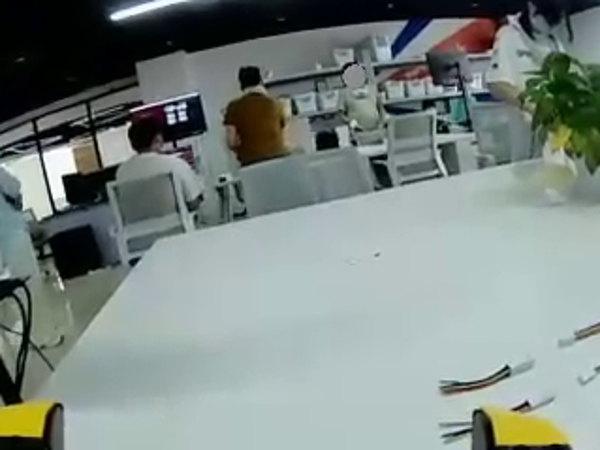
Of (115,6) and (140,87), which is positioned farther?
(140,87)

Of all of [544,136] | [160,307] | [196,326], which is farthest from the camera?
[544,136]

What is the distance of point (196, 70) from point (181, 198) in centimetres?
341.3

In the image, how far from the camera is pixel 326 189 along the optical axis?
55.76 inches

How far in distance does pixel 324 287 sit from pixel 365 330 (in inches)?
6.35

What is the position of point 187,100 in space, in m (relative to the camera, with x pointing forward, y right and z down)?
(3.274, -0.981, -1.096)

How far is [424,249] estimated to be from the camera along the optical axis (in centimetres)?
66.6

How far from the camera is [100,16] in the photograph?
3.475 metres

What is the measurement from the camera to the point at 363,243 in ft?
2.502

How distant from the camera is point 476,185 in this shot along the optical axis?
1.094m

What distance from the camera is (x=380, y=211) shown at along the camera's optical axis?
3.325 ft

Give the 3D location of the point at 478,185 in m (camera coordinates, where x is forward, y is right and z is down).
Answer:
(1.090, 0.531, -0.117)

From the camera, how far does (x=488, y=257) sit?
56.5 centimetres

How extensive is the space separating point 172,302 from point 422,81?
206.92 inches

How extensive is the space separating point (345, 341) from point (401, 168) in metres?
2.851

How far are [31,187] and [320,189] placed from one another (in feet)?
17.558

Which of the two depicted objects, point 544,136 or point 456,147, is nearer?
point 544,136

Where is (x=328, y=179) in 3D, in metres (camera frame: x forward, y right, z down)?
(1.418, 0.101, -0.161)

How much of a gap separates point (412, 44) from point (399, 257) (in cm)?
548.7

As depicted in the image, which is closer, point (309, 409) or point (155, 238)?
point (309, 409)

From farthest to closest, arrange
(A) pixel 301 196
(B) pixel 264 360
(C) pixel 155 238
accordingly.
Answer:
1. (C) pixel 155 238
2. (A) pixel 301 196
3. (B) pixel 264 360

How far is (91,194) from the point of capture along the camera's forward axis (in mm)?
4263

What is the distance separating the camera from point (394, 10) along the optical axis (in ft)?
17.004
